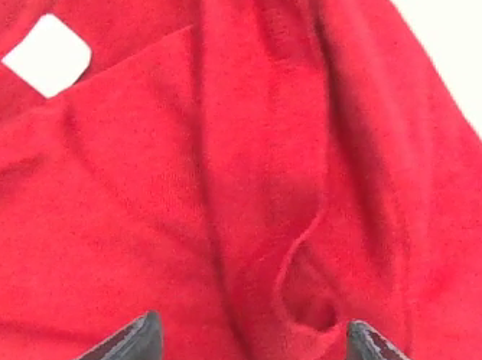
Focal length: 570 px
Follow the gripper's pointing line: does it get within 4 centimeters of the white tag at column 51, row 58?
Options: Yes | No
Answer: No
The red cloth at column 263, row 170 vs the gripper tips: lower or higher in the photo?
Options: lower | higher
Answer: higher
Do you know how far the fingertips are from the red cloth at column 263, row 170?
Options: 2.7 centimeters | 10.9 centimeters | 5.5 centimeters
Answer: 10.9 centimeters
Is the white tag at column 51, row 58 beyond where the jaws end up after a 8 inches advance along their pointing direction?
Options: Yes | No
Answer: No
